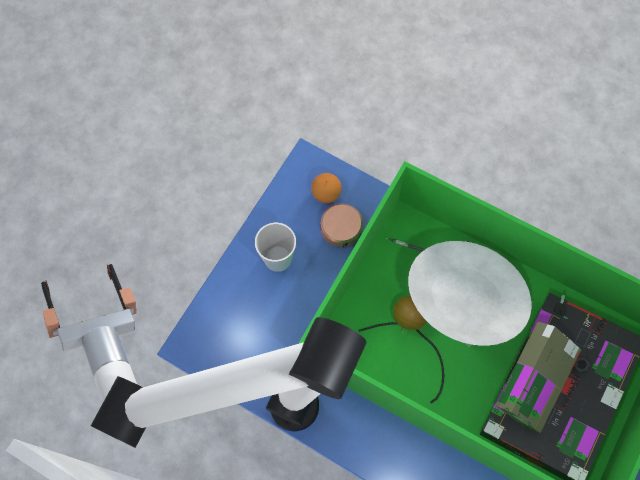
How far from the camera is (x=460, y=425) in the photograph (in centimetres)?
160.1

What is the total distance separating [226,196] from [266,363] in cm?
159.2

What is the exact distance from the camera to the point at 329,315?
162.8cm

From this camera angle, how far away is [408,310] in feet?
5.268

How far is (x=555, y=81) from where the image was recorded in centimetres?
274.4

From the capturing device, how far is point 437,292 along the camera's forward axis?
1.560m

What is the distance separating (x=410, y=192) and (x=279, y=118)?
1096mm

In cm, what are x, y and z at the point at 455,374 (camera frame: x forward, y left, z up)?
(163.3, -26.1, -25.9)

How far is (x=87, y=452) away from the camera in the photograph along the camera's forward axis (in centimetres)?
235.7

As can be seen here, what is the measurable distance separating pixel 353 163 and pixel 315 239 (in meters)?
0.957

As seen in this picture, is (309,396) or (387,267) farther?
(387,267)

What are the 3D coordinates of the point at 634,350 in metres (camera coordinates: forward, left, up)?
(1.580, -0.585, -0.206)

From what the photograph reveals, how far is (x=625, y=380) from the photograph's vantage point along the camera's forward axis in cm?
156.1

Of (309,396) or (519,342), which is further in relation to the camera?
(519,342)

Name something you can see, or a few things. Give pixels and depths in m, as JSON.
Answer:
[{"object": "cup", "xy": [276, 246], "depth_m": 1.718}, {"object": "box", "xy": [538, 376], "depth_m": 1.488}]

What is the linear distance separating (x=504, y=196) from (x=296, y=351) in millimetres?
1697

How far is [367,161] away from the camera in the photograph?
2.650 m

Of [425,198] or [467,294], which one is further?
[425,198]
